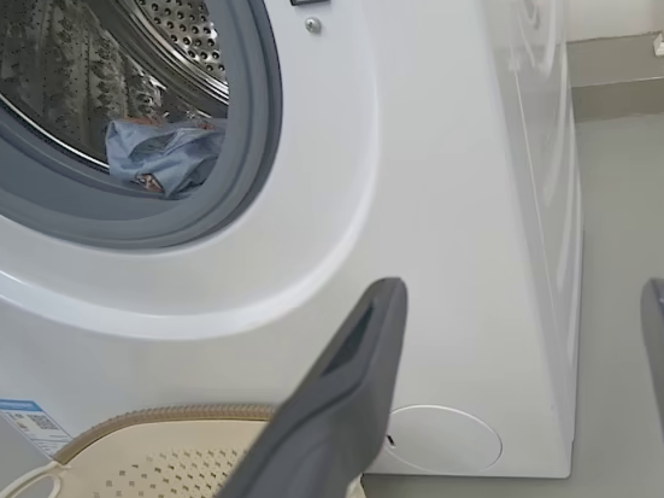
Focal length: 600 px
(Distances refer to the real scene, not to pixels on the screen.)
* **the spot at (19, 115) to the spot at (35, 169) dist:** 2 inches.
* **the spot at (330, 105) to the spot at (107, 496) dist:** 17 inches.
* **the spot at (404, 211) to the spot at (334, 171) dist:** 2 inches.
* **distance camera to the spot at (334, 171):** 15 inches.
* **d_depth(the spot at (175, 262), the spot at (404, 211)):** 5 inches.
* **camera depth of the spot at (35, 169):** 21 inches.
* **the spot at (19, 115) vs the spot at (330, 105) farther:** The spot at (19, 115).
